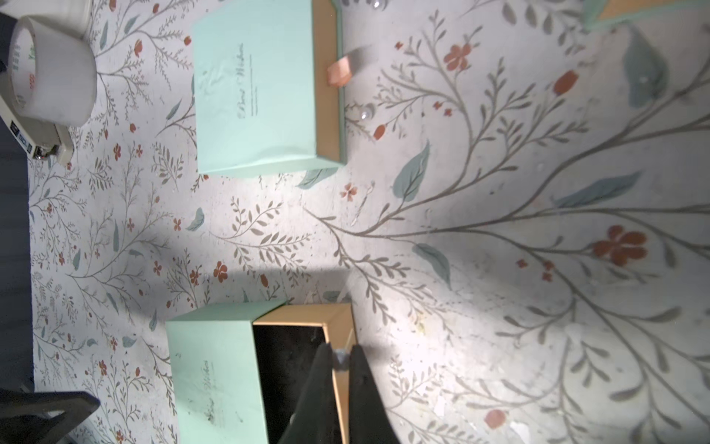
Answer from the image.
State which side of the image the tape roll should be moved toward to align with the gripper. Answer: right
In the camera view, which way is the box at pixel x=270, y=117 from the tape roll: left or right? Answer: right
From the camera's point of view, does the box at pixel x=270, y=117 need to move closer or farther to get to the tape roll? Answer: farther
